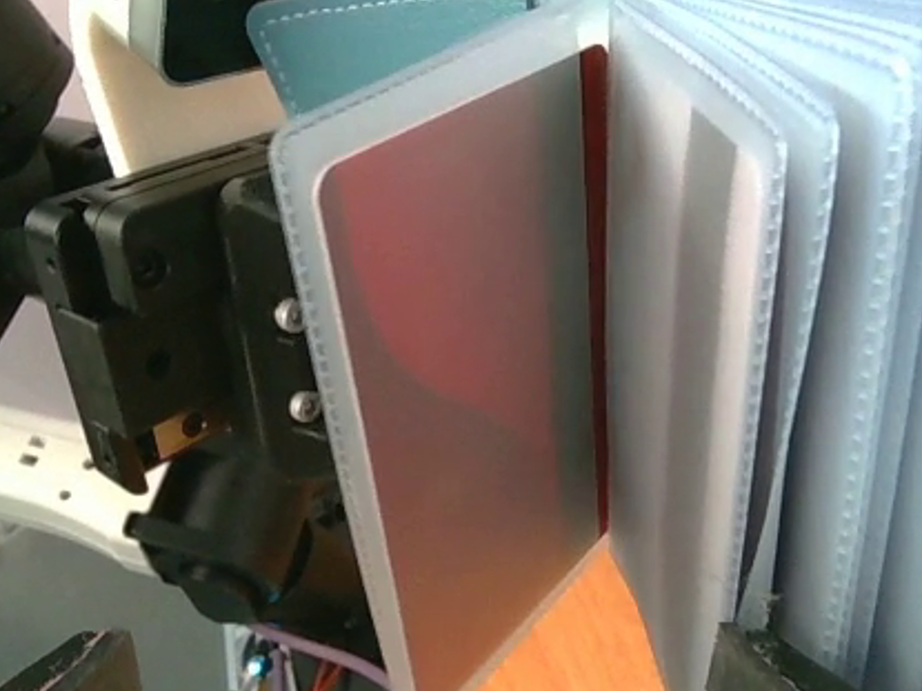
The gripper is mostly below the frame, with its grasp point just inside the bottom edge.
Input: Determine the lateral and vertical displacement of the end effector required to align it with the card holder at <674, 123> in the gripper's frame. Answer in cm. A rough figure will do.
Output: 3 centimetres to the right, then 5 centimetres up.
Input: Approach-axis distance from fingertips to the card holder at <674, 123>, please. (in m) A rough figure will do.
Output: ~0.03 metres.
